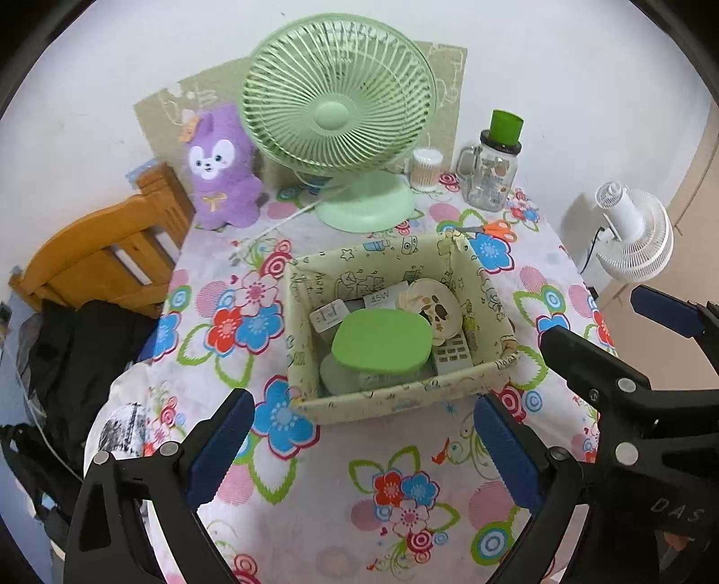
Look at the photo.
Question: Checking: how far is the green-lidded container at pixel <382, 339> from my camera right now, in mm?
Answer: 248 mm.

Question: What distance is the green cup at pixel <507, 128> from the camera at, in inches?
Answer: 12 in.

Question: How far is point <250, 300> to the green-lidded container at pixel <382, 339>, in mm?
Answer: 215 mm.

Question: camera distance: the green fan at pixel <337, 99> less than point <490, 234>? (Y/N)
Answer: Y.

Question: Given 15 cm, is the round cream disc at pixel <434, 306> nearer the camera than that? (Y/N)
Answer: N.

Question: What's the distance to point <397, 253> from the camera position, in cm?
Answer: 28 cm.

